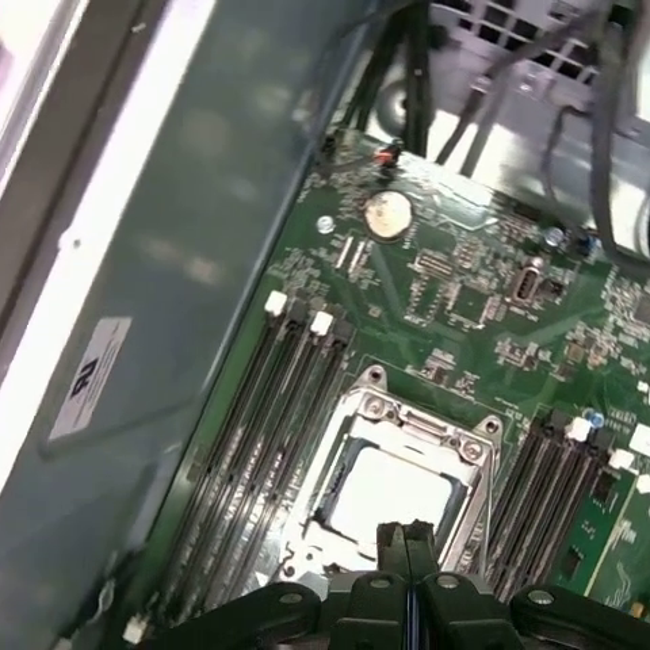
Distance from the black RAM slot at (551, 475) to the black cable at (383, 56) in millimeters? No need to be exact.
208
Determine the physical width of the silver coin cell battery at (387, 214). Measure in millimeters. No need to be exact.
20
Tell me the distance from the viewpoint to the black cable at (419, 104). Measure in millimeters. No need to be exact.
249
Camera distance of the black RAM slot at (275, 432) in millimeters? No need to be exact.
236
